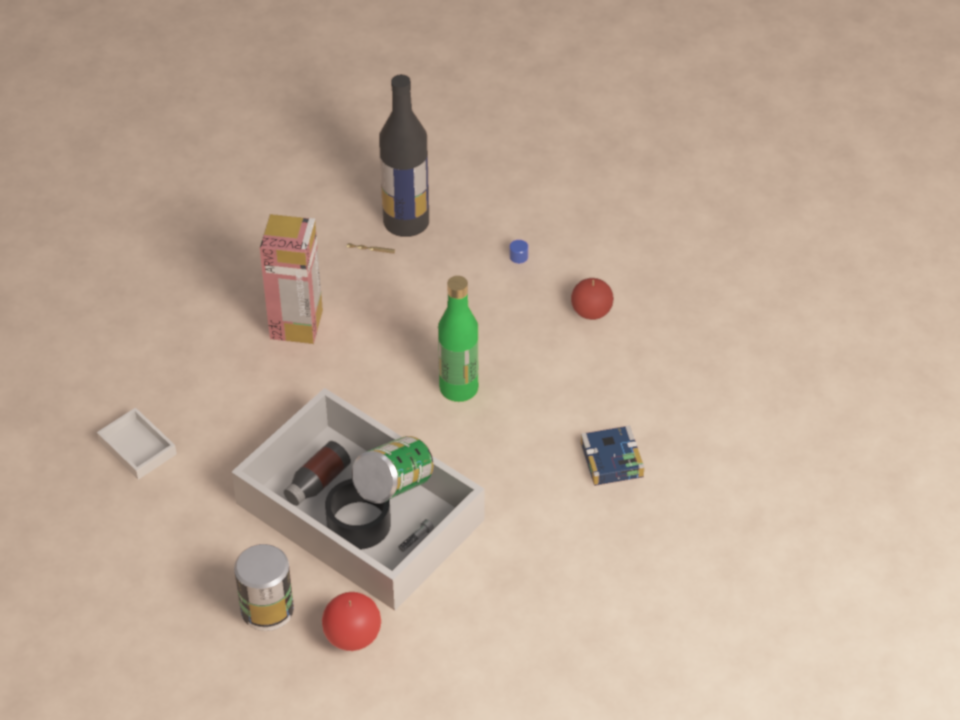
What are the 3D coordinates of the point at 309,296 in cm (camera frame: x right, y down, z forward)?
(-25.6, -9.6, 319.3)

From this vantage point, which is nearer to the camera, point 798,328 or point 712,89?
point 798,328

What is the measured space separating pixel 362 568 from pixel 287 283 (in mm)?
487

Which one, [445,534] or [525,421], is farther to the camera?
[525,421]

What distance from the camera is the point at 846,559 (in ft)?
9.868

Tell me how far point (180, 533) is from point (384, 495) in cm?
31.6

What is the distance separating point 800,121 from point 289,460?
1105mm

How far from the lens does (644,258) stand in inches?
133.65

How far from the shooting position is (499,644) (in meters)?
2.915

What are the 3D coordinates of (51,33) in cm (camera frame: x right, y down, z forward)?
(-75.9, -57.8, 375.7)

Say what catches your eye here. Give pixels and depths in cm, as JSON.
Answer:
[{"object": "cylinder", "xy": [518, 251], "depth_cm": 336.8}, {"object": "box", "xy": [291, 278], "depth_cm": 316.8}]

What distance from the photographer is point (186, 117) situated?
3.614 meters

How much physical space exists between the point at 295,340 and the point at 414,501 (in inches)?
14.30

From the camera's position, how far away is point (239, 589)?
287.7 centimetres

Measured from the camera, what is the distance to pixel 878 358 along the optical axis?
325.5cm

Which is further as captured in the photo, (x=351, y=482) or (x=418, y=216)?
(x=418, y=216)

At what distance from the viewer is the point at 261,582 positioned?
9.349ft

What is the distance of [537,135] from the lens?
11.755 feet
